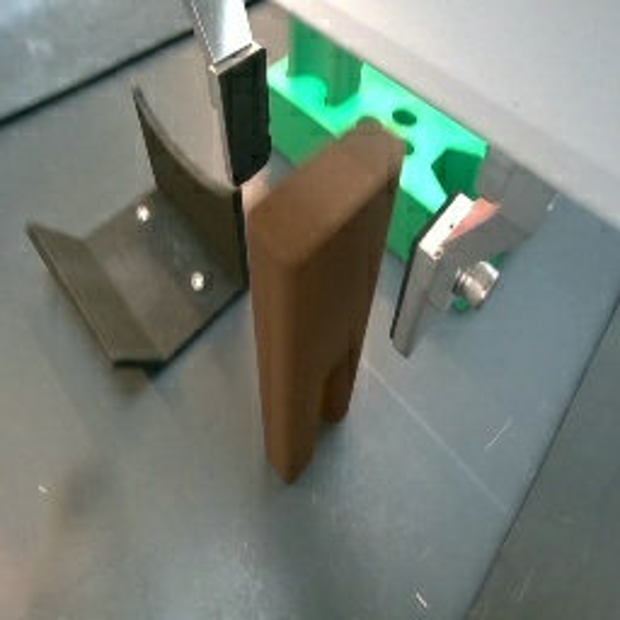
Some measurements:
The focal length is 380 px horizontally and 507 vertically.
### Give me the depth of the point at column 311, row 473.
Close to 23.1 cm.

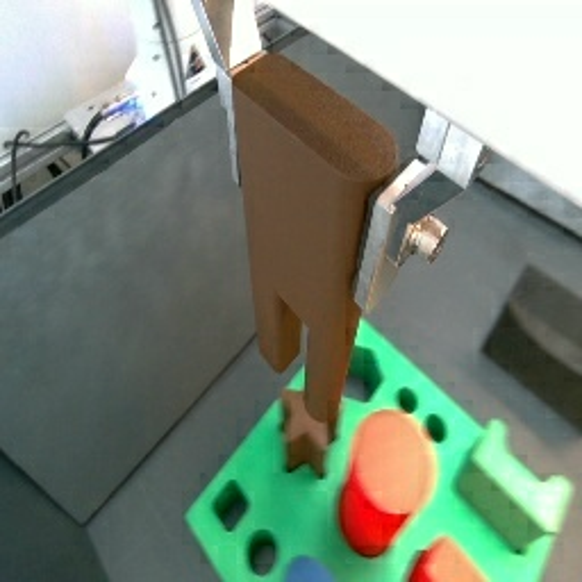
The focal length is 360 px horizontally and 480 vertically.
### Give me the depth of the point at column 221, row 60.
Close to 13.4 cm.

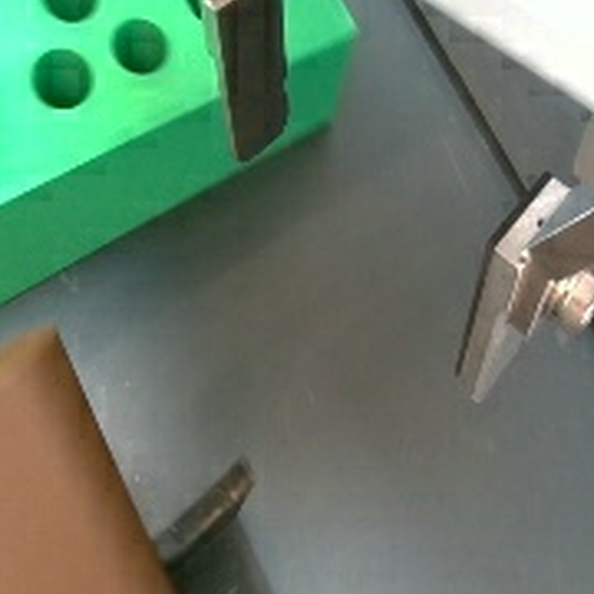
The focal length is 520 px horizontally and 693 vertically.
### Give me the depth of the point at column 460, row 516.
Close to 23.2 cm.

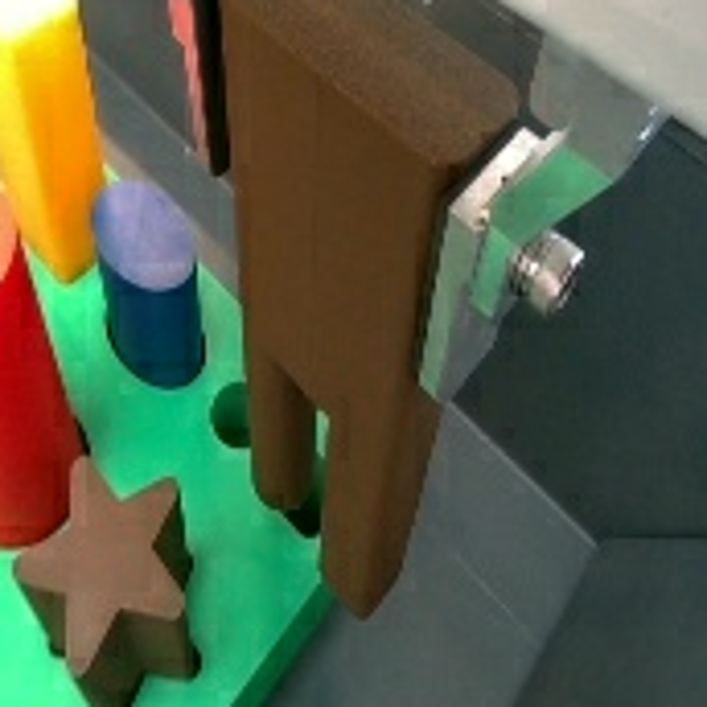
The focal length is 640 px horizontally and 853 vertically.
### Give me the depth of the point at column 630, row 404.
Close to 30.1 cm.

